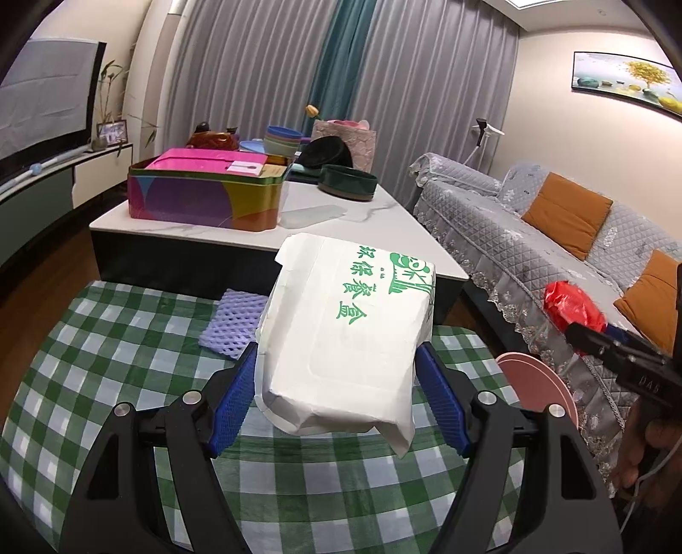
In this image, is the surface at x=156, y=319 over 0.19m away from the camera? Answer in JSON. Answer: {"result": true}
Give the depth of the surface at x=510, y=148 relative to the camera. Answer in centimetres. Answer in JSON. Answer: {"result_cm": 175.1}
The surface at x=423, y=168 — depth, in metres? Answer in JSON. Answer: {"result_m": 1.641}
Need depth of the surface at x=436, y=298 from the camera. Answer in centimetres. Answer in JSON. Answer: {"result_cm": 38.3}
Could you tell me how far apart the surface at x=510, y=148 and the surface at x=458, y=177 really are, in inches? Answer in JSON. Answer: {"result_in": 31.9}
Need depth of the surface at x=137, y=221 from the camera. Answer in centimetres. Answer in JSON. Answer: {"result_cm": 28.8}
